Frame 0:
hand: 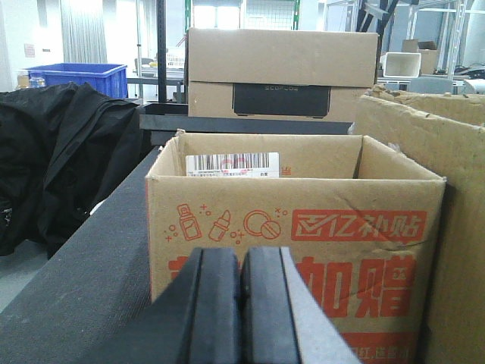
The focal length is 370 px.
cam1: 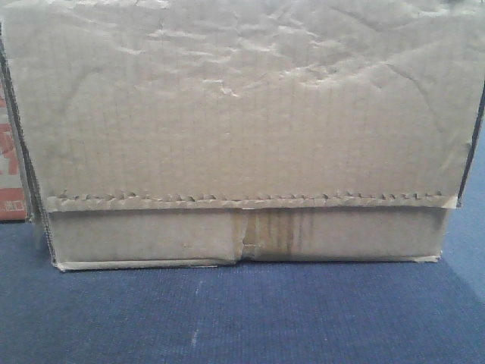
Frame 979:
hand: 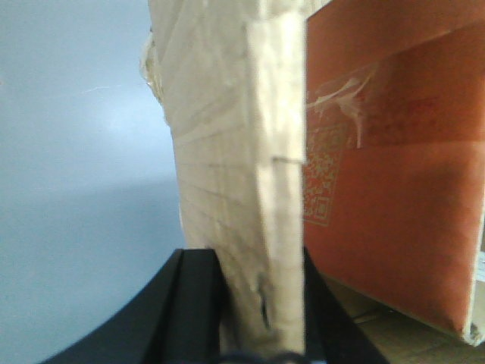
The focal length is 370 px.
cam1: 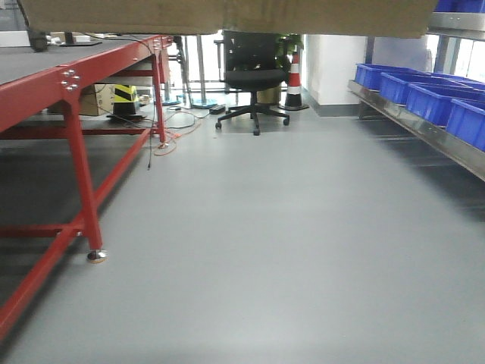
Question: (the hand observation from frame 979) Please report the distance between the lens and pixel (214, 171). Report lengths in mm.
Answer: 106 mm

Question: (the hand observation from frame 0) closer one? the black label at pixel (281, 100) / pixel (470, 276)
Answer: pixel (470, 276)

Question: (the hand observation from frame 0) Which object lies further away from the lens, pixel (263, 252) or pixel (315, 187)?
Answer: pixel (315, 187)

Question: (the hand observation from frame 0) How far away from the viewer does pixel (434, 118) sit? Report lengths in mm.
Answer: 271 mm

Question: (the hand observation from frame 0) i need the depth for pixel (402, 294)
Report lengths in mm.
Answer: 257 mm

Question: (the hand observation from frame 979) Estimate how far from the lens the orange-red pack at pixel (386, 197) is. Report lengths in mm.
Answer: 171 mm

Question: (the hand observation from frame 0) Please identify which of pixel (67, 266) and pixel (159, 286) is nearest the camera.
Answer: pixel (159, 286)

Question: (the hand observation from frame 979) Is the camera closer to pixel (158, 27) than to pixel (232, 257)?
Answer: no

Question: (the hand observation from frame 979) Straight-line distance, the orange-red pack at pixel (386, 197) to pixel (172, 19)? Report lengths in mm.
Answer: 119 mm

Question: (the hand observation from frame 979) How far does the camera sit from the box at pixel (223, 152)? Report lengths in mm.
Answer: 94 mm

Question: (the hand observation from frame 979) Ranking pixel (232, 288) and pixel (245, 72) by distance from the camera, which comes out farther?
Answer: pixel (232, 288)

